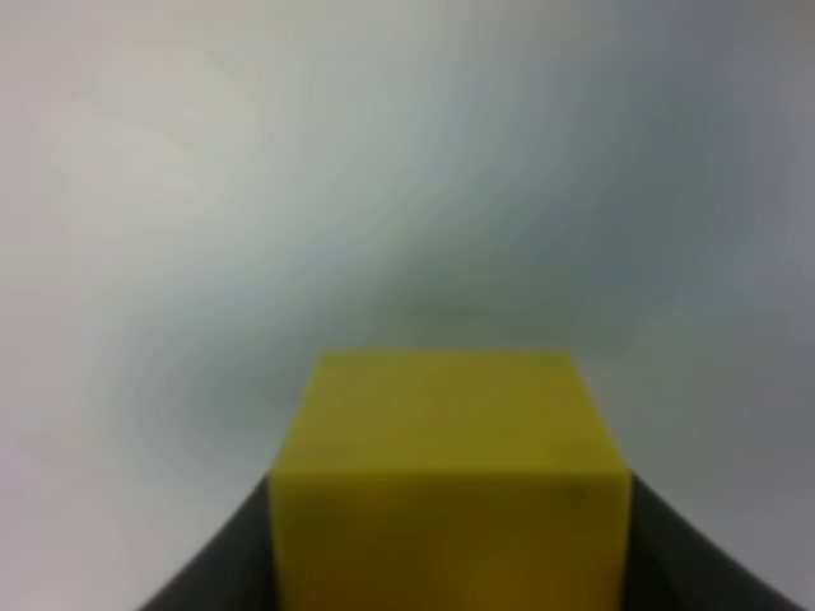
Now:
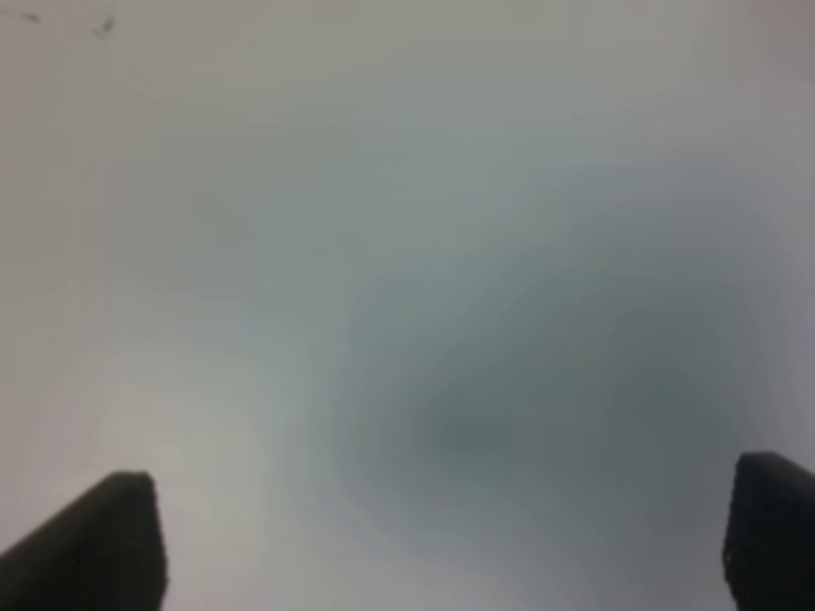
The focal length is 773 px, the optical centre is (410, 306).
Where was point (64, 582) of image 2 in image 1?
on the gripper
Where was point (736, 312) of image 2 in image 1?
out of view
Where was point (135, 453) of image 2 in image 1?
out of view
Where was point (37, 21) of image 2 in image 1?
out of view
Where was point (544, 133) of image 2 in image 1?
out of view
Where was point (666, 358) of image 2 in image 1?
out of view
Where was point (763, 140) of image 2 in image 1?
out of view
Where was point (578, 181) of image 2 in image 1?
out of view
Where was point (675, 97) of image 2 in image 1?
out of view
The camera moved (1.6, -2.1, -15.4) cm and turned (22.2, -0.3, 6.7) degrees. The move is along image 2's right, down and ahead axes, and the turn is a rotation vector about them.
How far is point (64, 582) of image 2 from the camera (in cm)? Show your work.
Match in image 1: it moves with the camera, so can't triangulate
Depth by eye: about 9.0 cm
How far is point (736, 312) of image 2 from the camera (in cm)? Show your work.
Match in image 1: out of view, so can't triangulate
Depth by eye: about 30.7 cm
